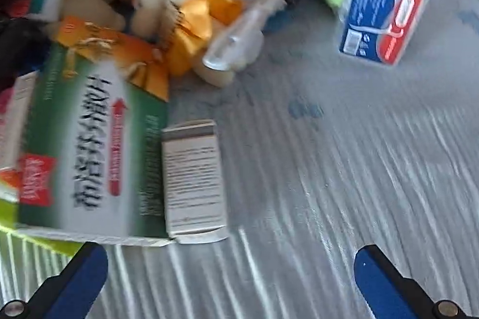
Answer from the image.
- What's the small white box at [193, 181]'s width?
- roughly 0.032 metres
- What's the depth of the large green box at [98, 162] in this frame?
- roughly 0.143 metres
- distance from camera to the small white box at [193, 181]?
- roughly 0.153 metres
